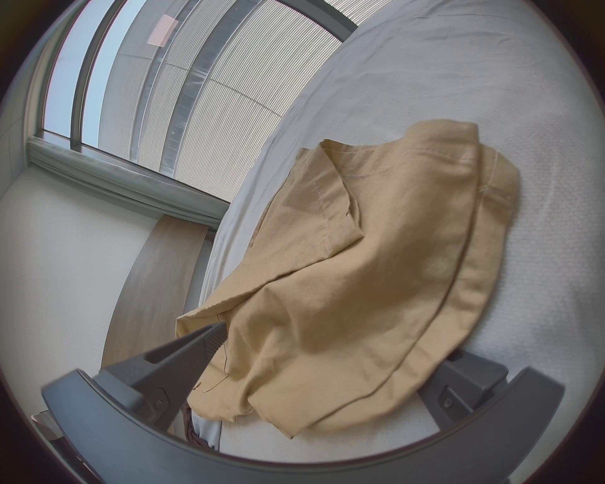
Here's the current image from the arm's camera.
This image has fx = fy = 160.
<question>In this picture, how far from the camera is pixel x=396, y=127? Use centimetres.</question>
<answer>9.7 centimeters</answer>
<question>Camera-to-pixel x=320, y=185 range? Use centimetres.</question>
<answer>11.1 centimeters</answer>
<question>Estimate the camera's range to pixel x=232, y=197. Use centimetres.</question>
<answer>116.5 centimeters</answer>
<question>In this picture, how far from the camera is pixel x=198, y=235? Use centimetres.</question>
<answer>111.1 centimeters</answer>
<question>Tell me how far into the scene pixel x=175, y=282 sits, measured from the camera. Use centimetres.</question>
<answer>82.6 centimeters</answer>
